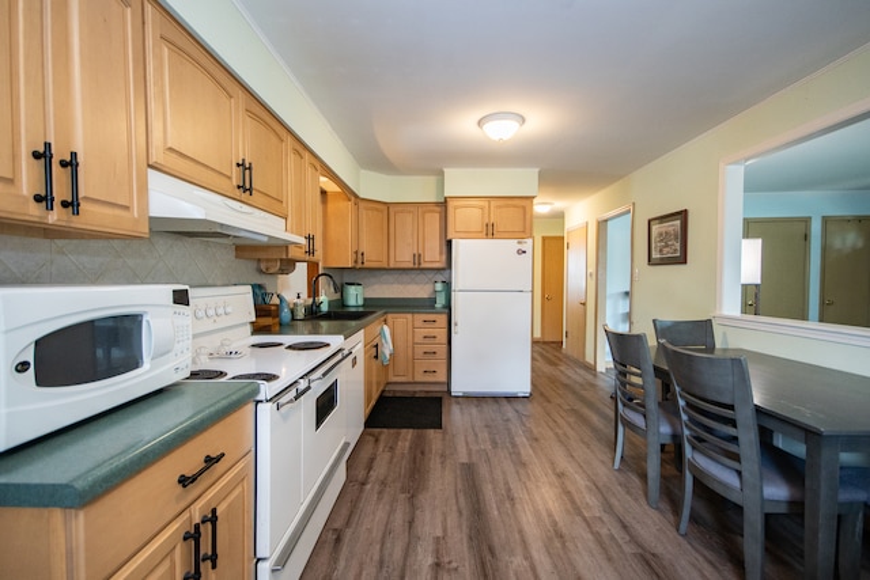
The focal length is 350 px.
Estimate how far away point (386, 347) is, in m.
3.28
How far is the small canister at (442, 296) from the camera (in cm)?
415.2
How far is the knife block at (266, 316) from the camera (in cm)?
231.4
